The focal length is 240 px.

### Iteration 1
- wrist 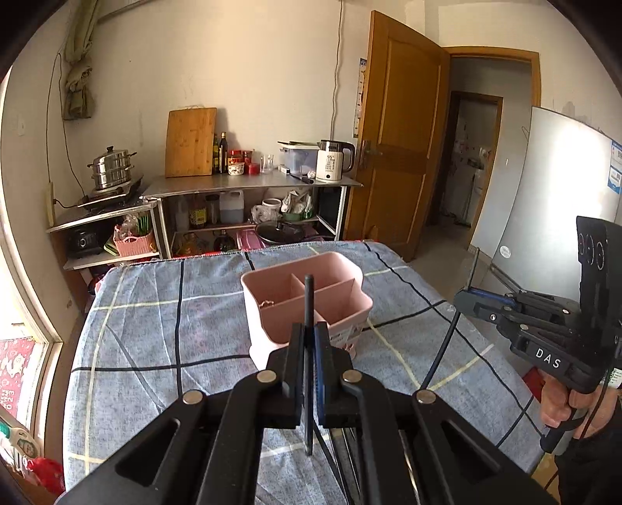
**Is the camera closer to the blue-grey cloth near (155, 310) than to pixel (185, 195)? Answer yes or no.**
Yes

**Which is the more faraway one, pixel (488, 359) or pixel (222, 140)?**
pixel (222, 140)

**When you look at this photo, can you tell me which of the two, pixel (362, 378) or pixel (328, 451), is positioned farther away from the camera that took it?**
pixel (328, 451)


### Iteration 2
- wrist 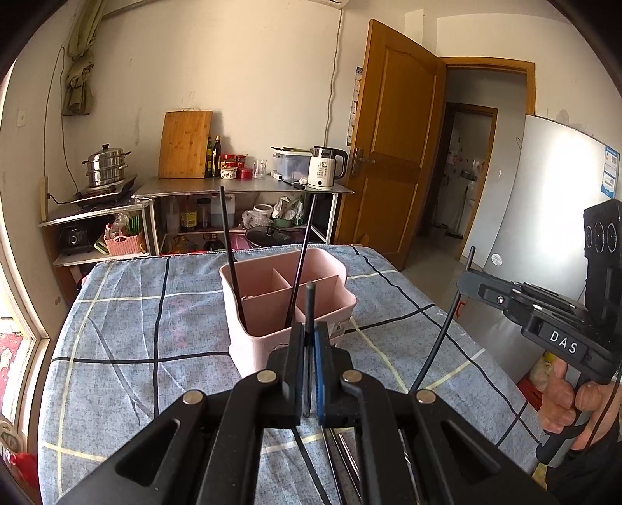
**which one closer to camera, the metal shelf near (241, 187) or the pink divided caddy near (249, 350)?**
pink divided caddy

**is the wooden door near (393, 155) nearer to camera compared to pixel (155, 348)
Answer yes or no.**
No


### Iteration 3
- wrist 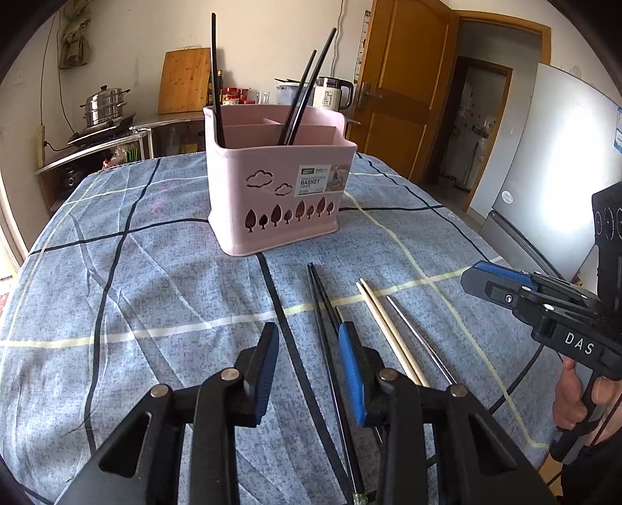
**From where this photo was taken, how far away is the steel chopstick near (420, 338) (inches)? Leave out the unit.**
7.3


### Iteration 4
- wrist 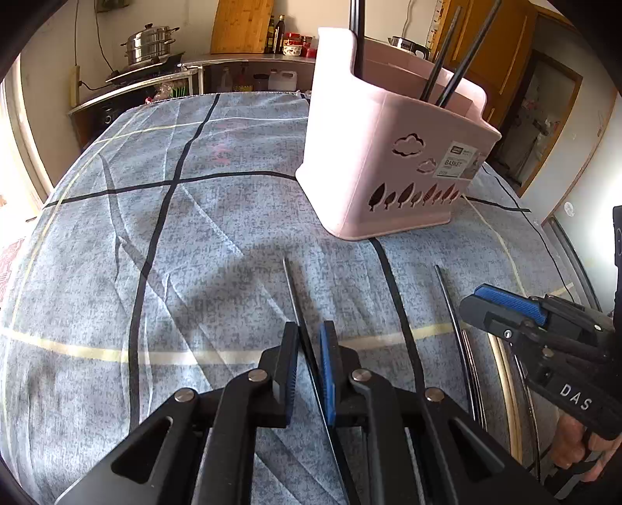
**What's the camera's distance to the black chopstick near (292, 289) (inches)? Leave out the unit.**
5.5

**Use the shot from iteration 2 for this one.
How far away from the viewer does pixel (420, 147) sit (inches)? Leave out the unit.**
58.0

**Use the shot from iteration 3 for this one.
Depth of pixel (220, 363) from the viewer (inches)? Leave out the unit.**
5.9

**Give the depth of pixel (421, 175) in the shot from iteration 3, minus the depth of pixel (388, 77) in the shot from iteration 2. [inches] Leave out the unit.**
25.0

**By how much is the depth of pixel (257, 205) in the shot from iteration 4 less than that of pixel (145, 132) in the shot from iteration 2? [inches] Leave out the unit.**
34.5

